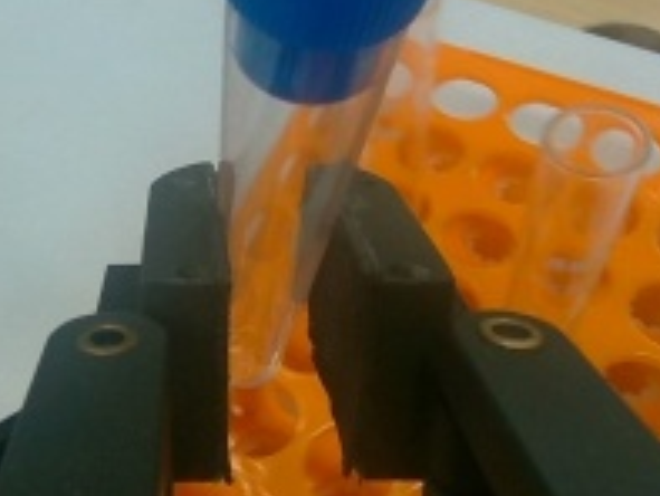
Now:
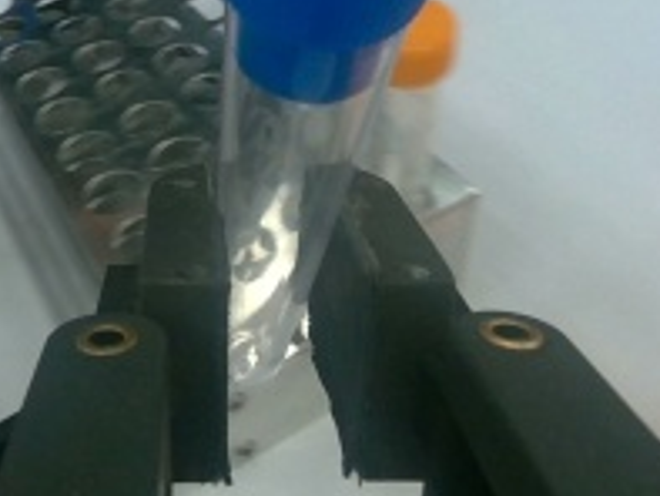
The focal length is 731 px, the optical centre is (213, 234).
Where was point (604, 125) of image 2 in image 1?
[13, 130]
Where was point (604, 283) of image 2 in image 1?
out of view
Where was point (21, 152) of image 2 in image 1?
out of view
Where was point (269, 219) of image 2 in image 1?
moved
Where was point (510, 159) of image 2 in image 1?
out of view
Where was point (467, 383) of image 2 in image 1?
on the gripper
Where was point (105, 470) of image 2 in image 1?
on the gripper
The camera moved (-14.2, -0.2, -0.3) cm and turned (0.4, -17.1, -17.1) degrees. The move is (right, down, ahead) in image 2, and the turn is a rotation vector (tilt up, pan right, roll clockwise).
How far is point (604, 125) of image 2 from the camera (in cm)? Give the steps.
In image 1: (13, 130)
Lens distortion: small
Corrected for the turn = (13, 130) rotated by (-0.4, 17.1, 17.1) degrees = (270, 117)
Parallax in x = 270 − 604 = -334 px
Pixels from centre = 270 − 213 = 57 px
Depth = (focal length × move right − pixels from centre × move ahead) ÷ parallax = (731 × (-14.2) − 57 × (-0.3)) ÷ (-334) = (-10380.2 − (-17.1)) ÷ (-334) = -10363.1 ÷ (-334) = 31.0 cm
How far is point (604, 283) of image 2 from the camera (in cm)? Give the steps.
In image 1: out of view, so can't triangulate
Estimated depth ≈ 25.9 cm
